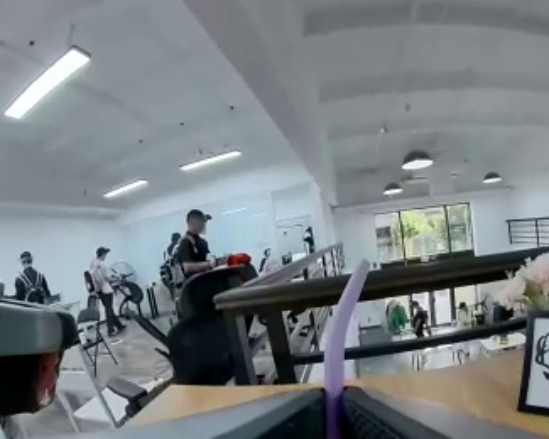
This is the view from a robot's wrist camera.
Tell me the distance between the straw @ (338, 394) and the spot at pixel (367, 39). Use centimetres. 405.8cm
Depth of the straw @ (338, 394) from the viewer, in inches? 3.4in
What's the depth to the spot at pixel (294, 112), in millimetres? 2065mm
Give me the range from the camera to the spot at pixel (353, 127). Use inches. 213.6in
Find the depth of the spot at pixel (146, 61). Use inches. 126.0in
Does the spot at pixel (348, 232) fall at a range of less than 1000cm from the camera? Yes
